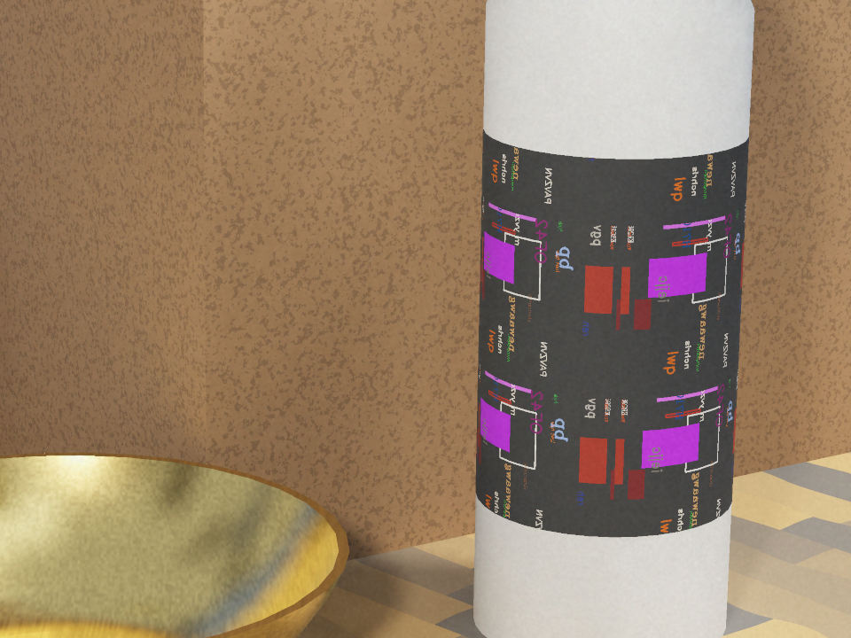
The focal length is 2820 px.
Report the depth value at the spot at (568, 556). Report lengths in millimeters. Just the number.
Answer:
805
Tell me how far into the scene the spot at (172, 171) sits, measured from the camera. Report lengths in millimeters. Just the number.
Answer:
847
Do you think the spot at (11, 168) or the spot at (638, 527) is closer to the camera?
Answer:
spot at (638, 527)
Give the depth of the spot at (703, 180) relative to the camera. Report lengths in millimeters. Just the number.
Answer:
781
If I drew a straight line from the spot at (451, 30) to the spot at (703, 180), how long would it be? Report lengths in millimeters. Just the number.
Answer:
122
